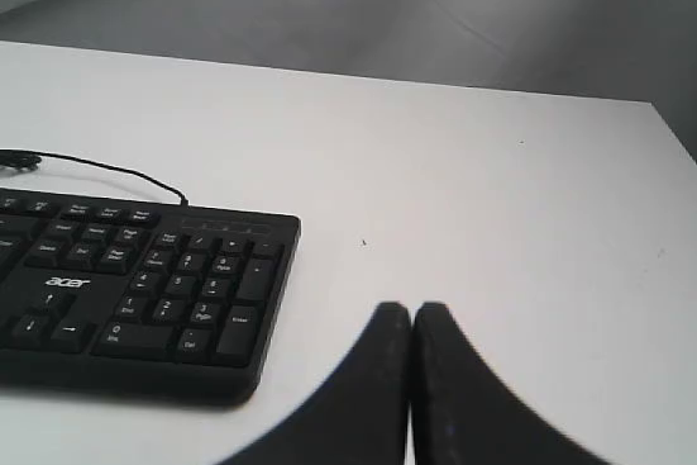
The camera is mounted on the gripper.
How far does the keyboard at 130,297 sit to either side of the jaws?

Left: 14.7 centimeters

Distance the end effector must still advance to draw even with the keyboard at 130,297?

Around 20.1 centimeters

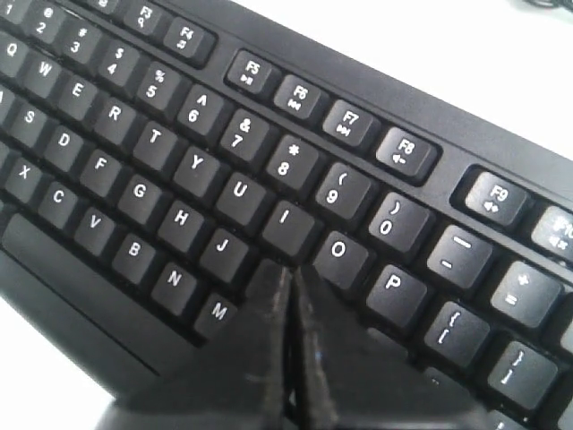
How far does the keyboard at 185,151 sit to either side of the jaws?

Left: 3.6 centimeters

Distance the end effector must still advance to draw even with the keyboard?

Around 5.1 centimeters

